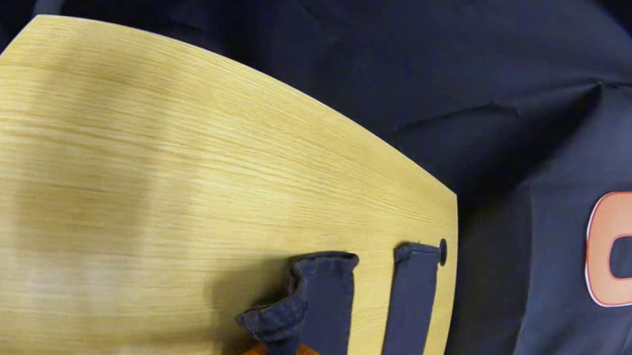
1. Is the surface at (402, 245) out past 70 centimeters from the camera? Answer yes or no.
No.
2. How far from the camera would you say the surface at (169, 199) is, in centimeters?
15.4 centimeters.
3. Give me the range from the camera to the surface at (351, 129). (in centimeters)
31.9 centimeters.
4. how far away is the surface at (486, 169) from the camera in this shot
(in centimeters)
73.5 centimeters.
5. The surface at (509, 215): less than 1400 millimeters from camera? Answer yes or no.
Yes.
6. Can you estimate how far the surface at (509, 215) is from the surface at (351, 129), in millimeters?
518 millimeters.
